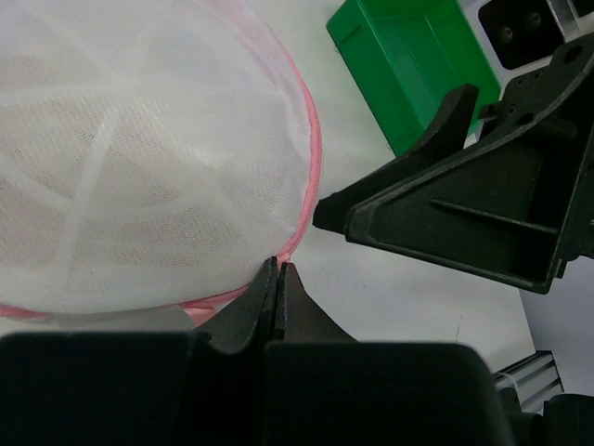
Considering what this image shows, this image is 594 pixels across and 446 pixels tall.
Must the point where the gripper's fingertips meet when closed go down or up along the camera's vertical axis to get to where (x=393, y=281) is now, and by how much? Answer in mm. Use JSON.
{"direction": "down", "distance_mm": 47}

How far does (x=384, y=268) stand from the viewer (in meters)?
0.421

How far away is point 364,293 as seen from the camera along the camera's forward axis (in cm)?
38.9

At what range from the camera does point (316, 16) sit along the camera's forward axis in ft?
1.570

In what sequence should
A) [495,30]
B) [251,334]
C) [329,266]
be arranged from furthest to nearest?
[329,266] → [495,30] → [251,334]

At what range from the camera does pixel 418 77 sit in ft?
2.036

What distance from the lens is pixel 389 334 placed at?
39.5 cm

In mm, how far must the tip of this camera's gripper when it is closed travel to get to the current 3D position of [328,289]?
218

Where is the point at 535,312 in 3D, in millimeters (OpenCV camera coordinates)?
(437, 158, 653)

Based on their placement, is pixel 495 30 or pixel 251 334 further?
pixel 495 30

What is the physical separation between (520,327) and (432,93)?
42.6cm

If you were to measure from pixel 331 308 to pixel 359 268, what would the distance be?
0.209 ft

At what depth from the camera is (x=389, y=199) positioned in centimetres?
14.0

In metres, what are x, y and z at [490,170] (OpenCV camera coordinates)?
(0.079, -0.022, 0.145)

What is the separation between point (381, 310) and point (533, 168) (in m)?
0.277

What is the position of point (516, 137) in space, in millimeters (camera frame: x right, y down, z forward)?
(86, -35, 141)

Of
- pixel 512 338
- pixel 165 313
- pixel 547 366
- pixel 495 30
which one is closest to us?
pixel 495 30

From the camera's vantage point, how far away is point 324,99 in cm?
43.9

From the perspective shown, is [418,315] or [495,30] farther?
[418,315]

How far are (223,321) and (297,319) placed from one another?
0.018 metres

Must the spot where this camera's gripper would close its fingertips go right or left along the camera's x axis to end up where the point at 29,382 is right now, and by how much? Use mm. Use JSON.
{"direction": "left", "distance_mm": 17}

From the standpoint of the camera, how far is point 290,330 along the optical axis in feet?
0.259

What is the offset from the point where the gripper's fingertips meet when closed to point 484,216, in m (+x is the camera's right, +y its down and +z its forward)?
(0.081, -0.021, -0.005)

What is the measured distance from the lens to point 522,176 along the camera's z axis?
148 millimetres

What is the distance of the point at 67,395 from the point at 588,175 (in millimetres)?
178

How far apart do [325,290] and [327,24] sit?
0.355 meters

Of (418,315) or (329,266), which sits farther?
(418,315)
